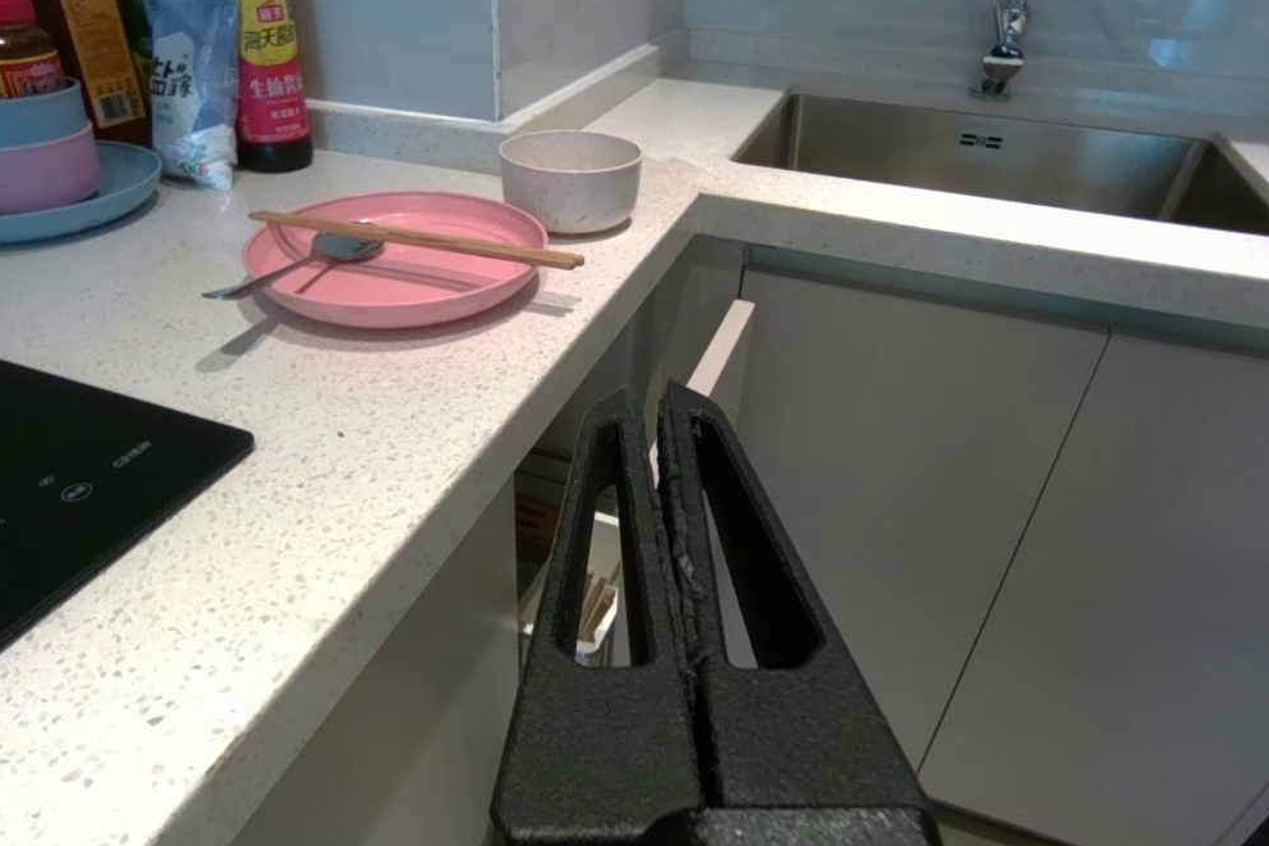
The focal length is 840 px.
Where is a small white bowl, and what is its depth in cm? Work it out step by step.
Position in the image: (570, 173)
Endpoints: (503, 182), (639, 182)
Span in pixels = 639 - 503 = 136 px
Real span ≈ 10.4 cm
Depth = focal length * real span / span in pixels = 840 * 10.4 / 136 = 64.2 cm
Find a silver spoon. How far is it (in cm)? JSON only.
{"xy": [342, 250], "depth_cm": 59.4}
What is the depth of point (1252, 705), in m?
0.840
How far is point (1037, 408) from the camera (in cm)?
75.7
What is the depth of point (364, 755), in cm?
43.4
